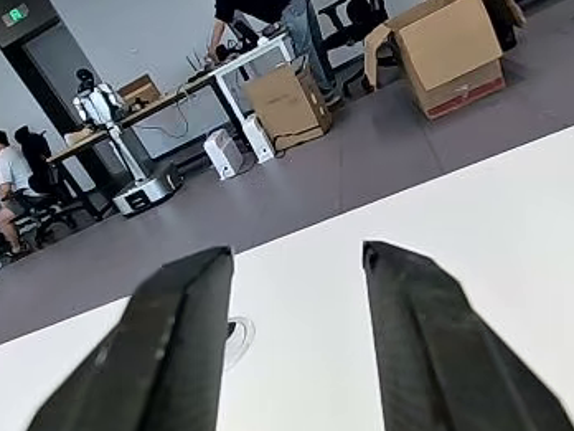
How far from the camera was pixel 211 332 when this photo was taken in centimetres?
8.6

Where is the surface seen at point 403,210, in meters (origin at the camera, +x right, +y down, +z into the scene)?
(0.112, -0.005, 0.477)

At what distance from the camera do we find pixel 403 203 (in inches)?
19.28

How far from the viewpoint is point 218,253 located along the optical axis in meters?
0.095

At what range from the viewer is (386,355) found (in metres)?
0.078

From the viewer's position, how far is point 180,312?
7.5 centimetres

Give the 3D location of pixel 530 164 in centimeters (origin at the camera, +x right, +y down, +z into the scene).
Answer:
(21.8, -4.6, 43.6)

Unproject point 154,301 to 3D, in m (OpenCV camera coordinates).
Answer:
(-0.020, 0.013, 0.078)

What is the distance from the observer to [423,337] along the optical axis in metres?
0.066

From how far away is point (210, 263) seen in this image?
3.56 inches

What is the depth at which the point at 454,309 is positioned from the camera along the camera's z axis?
7.0cm

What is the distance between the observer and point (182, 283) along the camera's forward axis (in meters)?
0.081
